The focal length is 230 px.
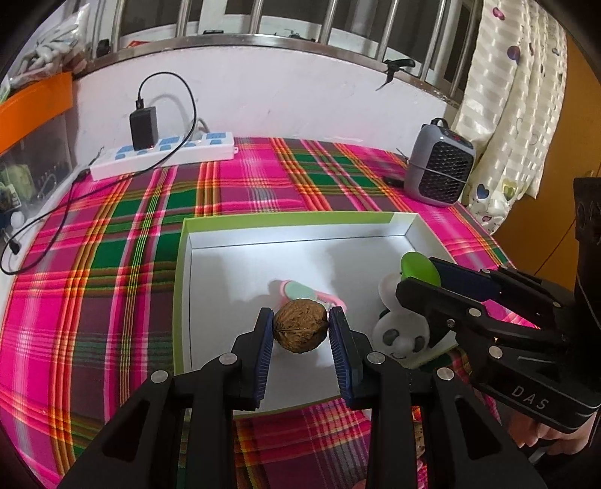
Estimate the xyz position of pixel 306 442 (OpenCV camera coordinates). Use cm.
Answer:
(0.4, 11.3, 10.7)

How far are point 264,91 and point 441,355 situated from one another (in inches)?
19.26

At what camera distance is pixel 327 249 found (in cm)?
22.2

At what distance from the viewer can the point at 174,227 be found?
211mm

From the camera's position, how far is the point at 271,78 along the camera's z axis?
345 mm

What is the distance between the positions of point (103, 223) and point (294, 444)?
287 mm

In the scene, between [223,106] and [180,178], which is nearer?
[180,178]

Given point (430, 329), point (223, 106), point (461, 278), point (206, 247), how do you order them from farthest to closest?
point (223, 106) > point (206, 247) > point (430, 329) > point (461, 278)

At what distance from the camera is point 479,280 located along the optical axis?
11.7 cm

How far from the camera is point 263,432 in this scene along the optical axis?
0.107 metres

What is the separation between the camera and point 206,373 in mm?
68

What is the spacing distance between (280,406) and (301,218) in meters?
0.150

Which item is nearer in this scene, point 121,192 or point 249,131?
point 121,192

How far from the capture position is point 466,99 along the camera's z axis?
38.7 centimetres

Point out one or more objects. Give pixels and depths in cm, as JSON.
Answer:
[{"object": "brown walnut", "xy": [299, 329], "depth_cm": 10.8}, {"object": "black charger", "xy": [144, 128], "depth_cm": 25.6}, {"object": "green cap", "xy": [419, 267], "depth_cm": 13.3}, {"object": "green-rimmed box", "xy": [225, 270], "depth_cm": 18.5}, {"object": "white panda toy", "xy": [402, 333], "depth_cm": 14.4}]

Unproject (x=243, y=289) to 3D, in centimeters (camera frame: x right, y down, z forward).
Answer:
(-4.5, 2.6, 17.7)

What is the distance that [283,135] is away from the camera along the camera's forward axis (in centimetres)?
44.1

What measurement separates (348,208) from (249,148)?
8.72 inches
